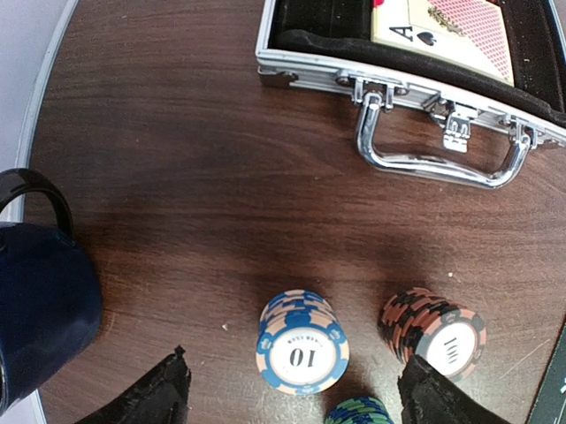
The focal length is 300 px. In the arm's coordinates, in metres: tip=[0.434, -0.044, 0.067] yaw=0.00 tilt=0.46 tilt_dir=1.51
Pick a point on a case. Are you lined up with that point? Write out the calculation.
Case: pixel (315, 46)
Where the gripper would land: (291, 349)
Error right in the picture ≈ 0.009 m
Error up in the picture ≈ 0.130 m
Picture right, in the arm's axes = (cos(yaw), sin(yaw)) = (cos(0.00), sin(0.00)) = (1.000, 0.000)
Picture up, in the arm's axes = (-sin(yaw), cos(yaw)) = (0.000, 1.000)
Move = error right · picture right + error up · picture up = 0.009 · (1.000, 0.000) + 0.130 · (0.000, 1.000) = (0.009, 0.130) m
New position = tip + move = (0.434, -0.044) + (0.009, 0.130) = (0.443, 0.086) m
Length of the move = √(0.009² + 0.130²) = 0.130 m
Lined up (within 0.02 m)? 0.130 ≥ 0.02, so no
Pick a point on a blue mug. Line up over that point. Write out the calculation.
Blue mug: pixel (49, 286)
Where the gripper would land: (291, 349)
Error right in the picture ≈ -0.109 m
Error up in the picture ≈ 0.023 m
Picture right, in the arm's axes = (cos(yaw), sin(yaw)) = (cos(0.00), sin(0.00)) = (1.000, 0.000)
Picture up, in the arm's axes = (-sin(yaw), cos(yaw)) = (0.000, 1.000)
Move = error right · picture right + error up · picture up = -0.109 · (1.000, 0.000) + 0.023 · (0.000, 1.000) = (-0.109, 0.023) m
New position = tip + move = (0.434, -0.044) + (-0.109, 0.023) = (0.325, -0.021) m
Length of the move = √((-0.109)² + 0.023²) = 0.111 m
Lined up already (within 0.02 m)? 0.111 ≥ 0.02, so no
